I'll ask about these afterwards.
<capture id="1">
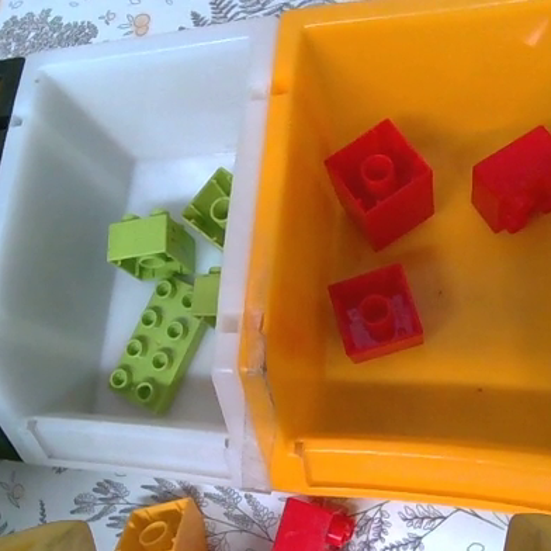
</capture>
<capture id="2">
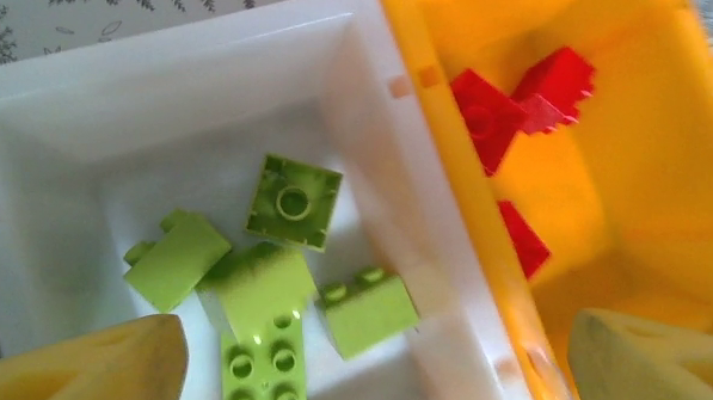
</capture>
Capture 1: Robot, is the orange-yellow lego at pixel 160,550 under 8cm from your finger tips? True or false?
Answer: false
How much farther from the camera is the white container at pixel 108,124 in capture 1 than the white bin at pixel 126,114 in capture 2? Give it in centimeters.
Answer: 12.7cm
